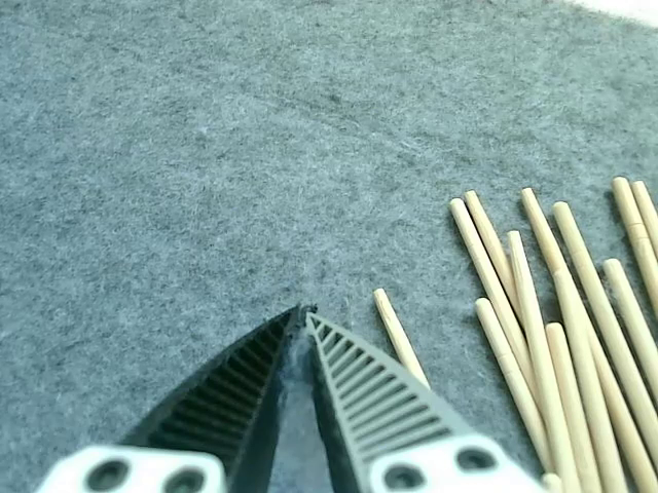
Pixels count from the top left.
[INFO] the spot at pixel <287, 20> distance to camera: 9.2 in
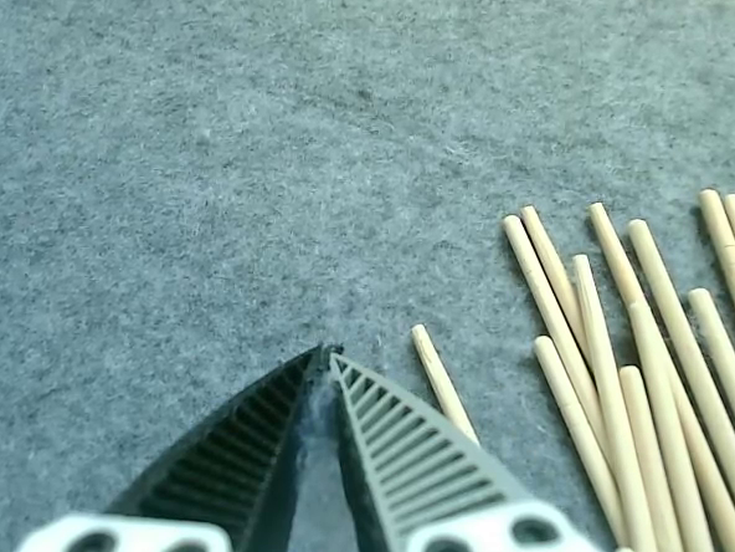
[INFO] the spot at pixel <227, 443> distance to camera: 3.8 in
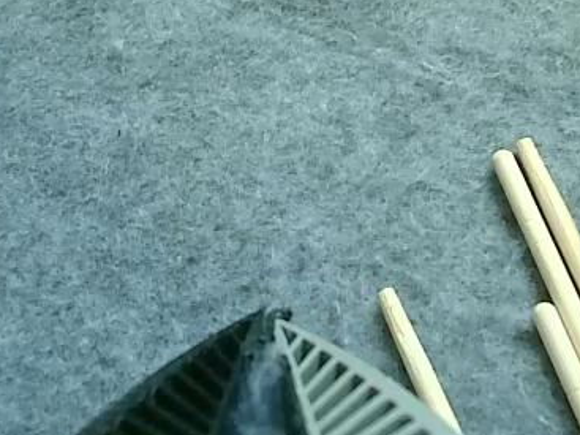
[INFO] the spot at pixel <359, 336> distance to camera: 6.6 in
